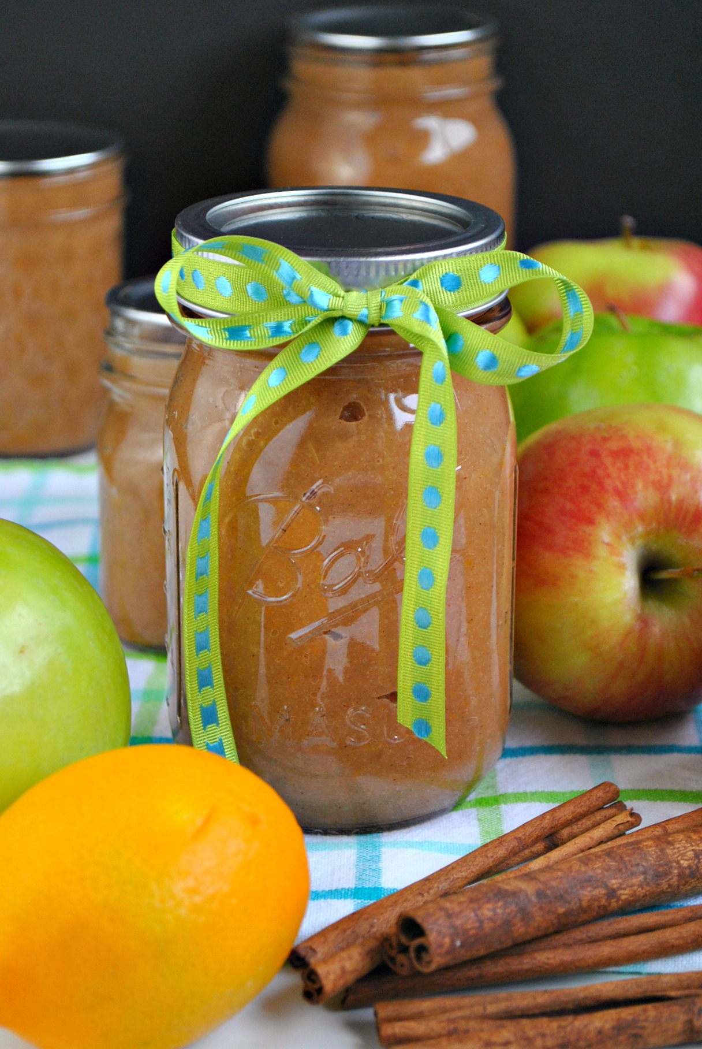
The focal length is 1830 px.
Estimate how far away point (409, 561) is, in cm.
39.0
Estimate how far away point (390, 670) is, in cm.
40.6
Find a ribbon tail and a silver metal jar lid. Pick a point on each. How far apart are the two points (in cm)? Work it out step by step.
Ribbon tail: pixel (208, 535), depth ≈ 39.8 cm
Silver metal jar lid: pixel (351, 230), depth ≈ 41.3 cm
Offset in the image plane ≈ 7.5 cm
Depth offset = 41.3 − 39.8 = 1.5 cm
Total distance = √(offset in the image plane² + depth offset²) = √(7.5² + 1.5²) = 7.6 cm
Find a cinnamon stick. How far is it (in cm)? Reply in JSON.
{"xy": [381, 915], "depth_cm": 38.4}
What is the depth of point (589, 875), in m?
0.384
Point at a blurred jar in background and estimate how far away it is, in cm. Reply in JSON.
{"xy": [135, 462], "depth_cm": 48.4}
